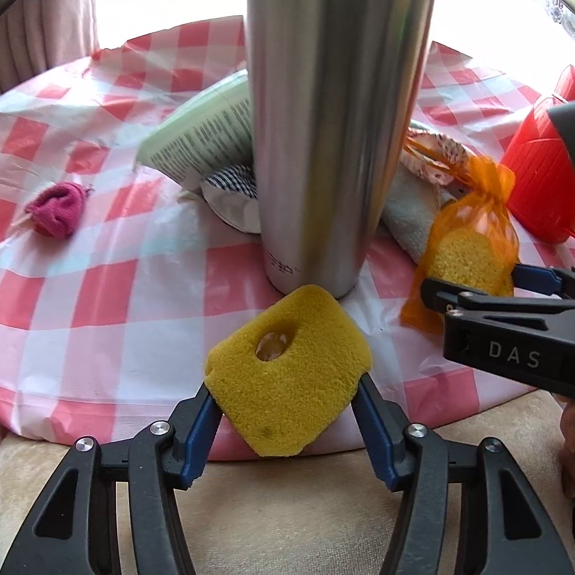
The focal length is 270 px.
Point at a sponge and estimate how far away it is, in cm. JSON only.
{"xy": [283, 400], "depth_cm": 9.4}
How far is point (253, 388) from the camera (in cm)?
9.5
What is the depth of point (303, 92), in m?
0.06
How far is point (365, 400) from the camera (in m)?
0.09
